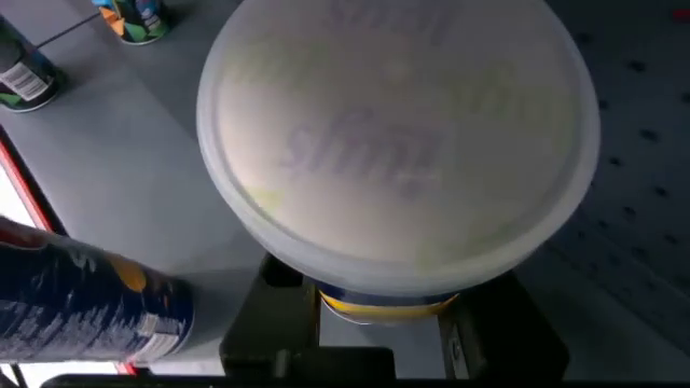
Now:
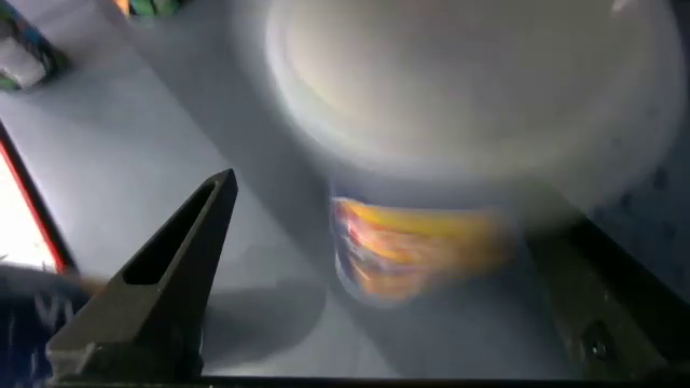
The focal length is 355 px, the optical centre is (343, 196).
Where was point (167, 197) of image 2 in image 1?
[161, 197]
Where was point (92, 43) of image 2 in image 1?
[90, 64]
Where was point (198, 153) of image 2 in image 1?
[188, 158]
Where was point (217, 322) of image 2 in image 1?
[206, 300]
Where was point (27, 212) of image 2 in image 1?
[33, 213]
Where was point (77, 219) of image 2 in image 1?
[79, 217]
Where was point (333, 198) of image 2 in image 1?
hidden
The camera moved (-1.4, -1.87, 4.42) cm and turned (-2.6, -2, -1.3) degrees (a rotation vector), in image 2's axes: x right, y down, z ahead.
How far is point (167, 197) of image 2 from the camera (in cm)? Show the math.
Same point in image 1: (161, 197)
Lens distortion: small
Corrected for the turn = (161, 197) rotated by (2.6, 2, 1.3) degrees = (176, 177)
Shift in y = 177 - 197 = -20 px
Pixels from centre = 177 - 196 = -19 px
Depth = (focal length × move down - pixels from centre × move ahead) / shift = (355 × (-1.87) - (-19) × 4.42) / (-20) = (-663.85 - (-83.98)) / (-20) = -579.87 / (-20) = 29.0 cm
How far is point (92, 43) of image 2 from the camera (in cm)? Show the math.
Same point in image 1: (90, 64)
Lens distortion: small
Corrected for the turn = (90, 64) rotated by (2.6, 2, 1.3) degrees = (107, 43)
Shift in x = 107 - 92 = 15 px
Pixels from centre = 107 - 343 = -236 px
Depth = (focal length × move right - pixels from centre × move ahead) / shift = (355 × (-1.4) - (-236) × 4.42) / 15 = (-497 - (-1043.12)) / 15 = 546.12 / 15 = 36.4 cm
